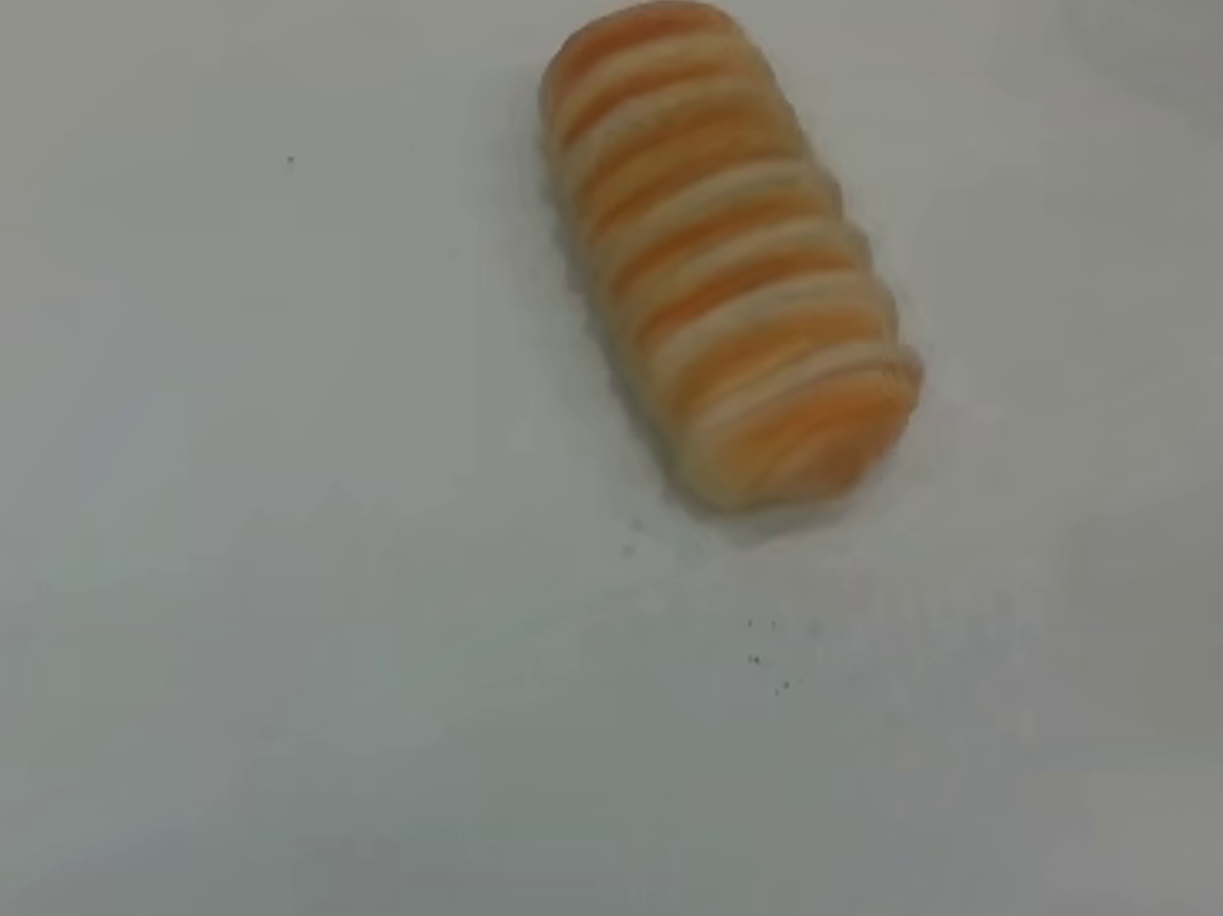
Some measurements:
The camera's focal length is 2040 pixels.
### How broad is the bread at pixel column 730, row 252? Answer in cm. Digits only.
6.3

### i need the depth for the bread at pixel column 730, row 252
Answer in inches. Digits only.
18.5

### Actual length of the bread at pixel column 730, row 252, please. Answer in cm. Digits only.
13.3

